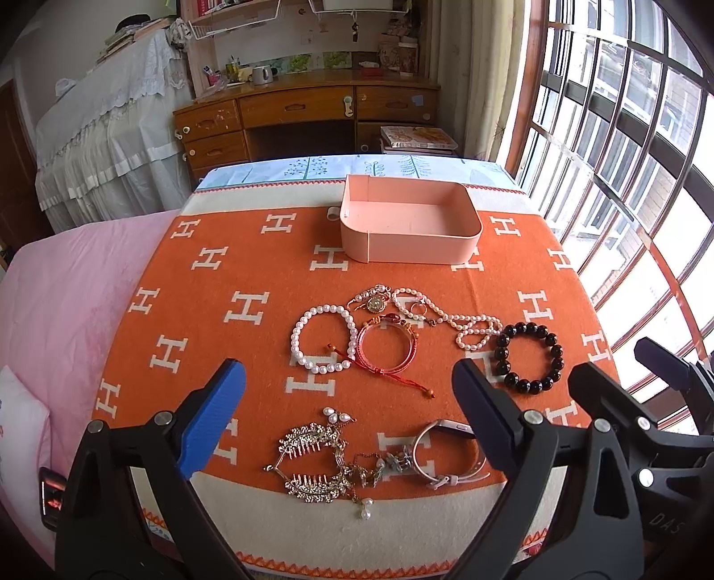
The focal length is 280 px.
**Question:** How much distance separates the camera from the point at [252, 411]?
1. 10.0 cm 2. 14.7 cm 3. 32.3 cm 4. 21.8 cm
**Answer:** 4.

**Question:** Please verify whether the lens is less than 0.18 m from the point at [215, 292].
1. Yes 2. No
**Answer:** 2.

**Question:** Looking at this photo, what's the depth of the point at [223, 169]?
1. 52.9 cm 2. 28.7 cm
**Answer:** 1.

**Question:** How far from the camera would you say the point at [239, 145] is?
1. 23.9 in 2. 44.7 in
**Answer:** 2.

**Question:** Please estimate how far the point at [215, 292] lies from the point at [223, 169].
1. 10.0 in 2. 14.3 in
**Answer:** 2.

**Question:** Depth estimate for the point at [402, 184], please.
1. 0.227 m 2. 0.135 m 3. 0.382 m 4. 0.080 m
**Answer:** 3.

